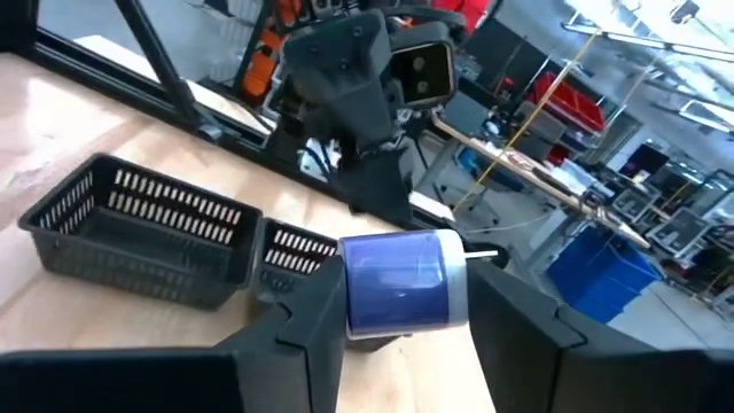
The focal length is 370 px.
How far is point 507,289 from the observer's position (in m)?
0.080

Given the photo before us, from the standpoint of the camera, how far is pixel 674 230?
4.855m

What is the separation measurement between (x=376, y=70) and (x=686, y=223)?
6.199 m

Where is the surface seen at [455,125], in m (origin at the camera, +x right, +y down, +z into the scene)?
(0.486, -0.466, 2.073)

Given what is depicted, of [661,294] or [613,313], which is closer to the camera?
[613,313]

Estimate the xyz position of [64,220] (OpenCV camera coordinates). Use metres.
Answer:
(-0.237, 0.009, 0.284)

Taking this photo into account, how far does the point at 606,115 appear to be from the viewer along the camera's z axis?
4674 mm

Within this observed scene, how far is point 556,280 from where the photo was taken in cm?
301.2

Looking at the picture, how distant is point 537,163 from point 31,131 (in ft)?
9.114

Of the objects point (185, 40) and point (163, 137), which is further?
point (185, 40)

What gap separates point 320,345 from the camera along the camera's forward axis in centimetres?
6.7

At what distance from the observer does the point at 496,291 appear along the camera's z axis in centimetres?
8.0

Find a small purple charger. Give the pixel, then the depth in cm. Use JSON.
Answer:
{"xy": [400, 281], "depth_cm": 8.5}

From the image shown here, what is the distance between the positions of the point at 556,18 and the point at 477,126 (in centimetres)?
346.6

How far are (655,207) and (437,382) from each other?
19.220 feet

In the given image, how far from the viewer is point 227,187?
1.527 ft

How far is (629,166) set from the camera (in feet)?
15.223

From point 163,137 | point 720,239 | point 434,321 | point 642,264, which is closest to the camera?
point 434,321
